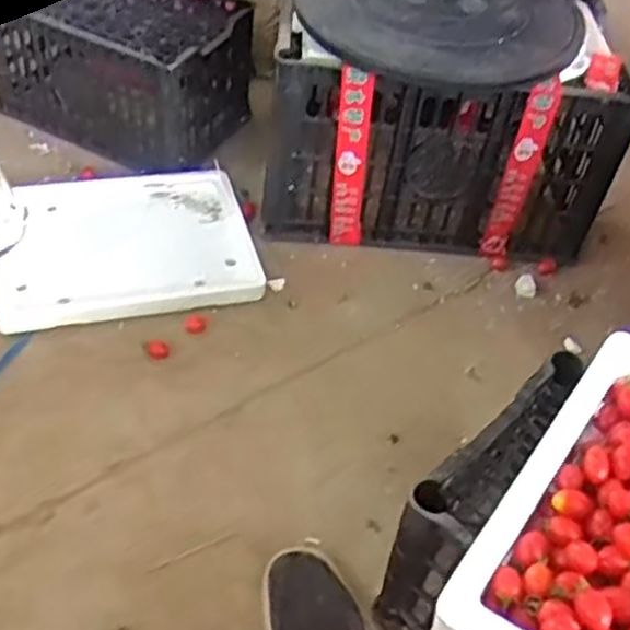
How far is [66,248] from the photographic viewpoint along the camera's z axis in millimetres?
1128

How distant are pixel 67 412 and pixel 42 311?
0.140 metres

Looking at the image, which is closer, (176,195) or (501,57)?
(501,57)

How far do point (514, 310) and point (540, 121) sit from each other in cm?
26.7

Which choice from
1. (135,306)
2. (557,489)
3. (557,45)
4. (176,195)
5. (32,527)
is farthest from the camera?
(176,195)

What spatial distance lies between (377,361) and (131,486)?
13.36 inches

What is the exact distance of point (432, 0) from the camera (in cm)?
105.3

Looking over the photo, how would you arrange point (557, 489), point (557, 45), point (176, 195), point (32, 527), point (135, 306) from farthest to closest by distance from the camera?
point (176, 195)
point (135, 306)
point (557, 45)
point (32, 527)
point (557, 489)

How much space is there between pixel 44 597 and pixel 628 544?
0.557 meters

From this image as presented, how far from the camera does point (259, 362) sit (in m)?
1.077

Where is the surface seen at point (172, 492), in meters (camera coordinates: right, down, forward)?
(-0.153, 0.191, 0.907)

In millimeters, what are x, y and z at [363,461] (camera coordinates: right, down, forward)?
(57, 170, 976)

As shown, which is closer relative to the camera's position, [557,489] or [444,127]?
[557,489]

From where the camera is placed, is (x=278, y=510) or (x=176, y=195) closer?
(x=278, y=510)

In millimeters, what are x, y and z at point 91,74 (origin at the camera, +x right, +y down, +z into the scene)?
(-322, -346, 1203)

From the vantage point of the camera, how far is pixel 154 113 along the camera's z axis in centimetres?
118.3

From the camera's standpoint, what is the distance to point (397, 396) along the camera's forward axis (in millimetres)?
1026

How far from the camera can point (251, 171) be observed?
1293 millimetres

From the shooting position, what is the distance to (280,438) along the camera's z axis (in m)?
0.980

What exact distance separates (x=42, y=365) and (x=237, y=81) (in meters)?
0.549

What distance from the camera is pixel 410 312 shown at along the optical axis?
1142 mm

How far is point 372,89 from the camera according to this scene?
1014 millimetres

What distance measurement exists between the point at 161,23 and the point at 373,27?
385 mm
